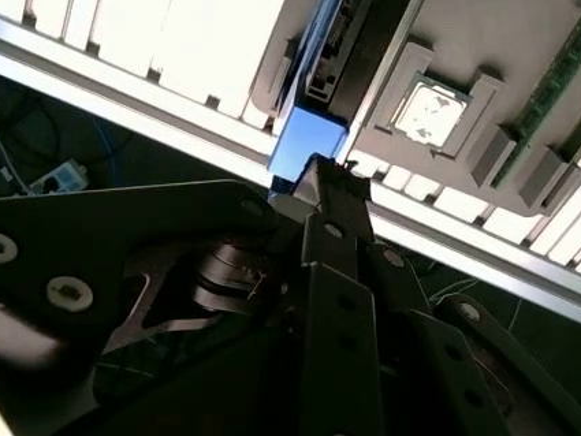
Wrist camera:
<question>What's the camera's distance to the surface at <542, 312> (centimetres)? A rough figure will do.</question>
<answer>Around 143 cm</answer>
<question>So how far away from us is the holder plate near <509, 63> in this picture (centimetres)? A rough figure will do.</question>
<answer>Around 32 cm</answer>
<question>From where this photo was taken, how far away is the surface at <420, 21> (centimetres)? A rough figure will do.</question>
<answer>Around 31 cm</answer>
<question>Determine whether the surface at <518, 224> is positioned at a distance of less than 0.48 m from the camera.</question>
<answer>Yes</answer>
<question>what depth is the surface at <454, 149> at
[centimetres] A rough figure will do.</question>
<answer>Around 33 cm</answer>
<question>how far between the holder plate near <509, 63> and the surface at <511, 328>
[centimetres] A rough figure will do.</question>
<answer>Around 129 cm</answer>
